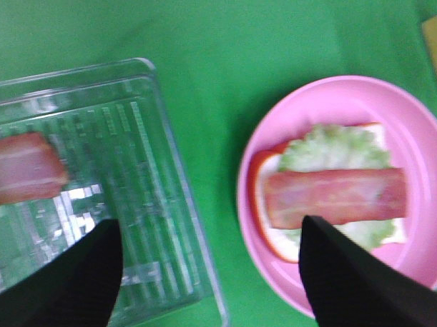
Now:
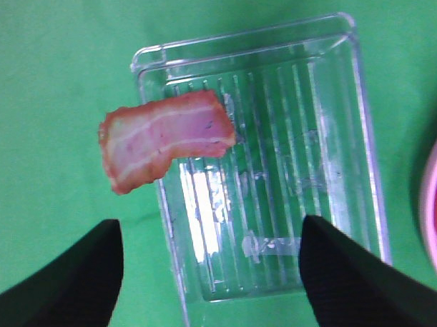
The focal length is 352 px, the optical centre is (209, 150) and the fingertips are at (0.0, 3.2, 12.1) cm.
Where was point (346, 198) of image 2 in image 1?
[183, 220]
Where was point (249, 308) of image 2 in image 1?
out of view
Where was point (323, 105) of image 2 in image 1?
[150, 139]
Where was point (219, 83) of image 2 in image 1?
[46, 124]
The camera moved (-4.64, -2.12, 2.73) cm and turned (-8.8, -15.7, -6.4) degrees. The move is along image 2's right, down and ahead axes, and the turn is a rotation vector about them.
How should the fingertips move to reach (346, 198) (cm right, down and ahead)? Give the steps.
In image 1: (183, 220)
Lens distortion: small
Without the rotation = (183, 220) rotated by (8.8, 15.7, 6.4) degrees = (275, 168)
Shift in x = 275 - 346 = -71 px
Pixels from centre = 275 - 209 = 66 px
Depth = (focal length * move right - pixels from centre * move ahead) / shift = (352 * (-4.64) - 66 * 2.73) / (-71) = (-1633.28 - 180.18) / (-71) = -1813.46 / (-71) = 25.5 cm
Right of the camera = (x - centre x) * depth / focal length = (346 - 209) * 25.5 / 352 = 9.9 cm
Down from the camera = (y - centre y) * depth / focal length = (198 - 150) * 25.5 / 352 = 3.5 cm
From the fingertips = (right, down, depth) - fingertips = (9.9, 3.5, 25.5) - (0.0, 3.2, 12.1) = (9.9, 0.3, 13.4) cm
Would the fingertips close on that exact spot? no
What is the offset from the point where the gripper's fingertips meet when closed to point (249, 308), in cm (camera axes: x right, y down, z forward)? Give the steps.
In image 1: out of view, so can't triangulate
Depth ≈ 27.1 cm
Right of the camera = (x - centre x) * depth / focal length = (249 - 209) * 27.1 / 352 = 3.1 cm
Down from the camera = (y - centre y) * depth / focal length = (308 - 150) * 27.1 / 352 = 12.2 cm
From the fingertips = (right, down, depth) - fingertips = (3.1, 12.2, 27.1) - (0.0, 3.2, 12.1) = (3.1, 9.0, 15.0) cm
Would the fingertips close on that exact spot? no
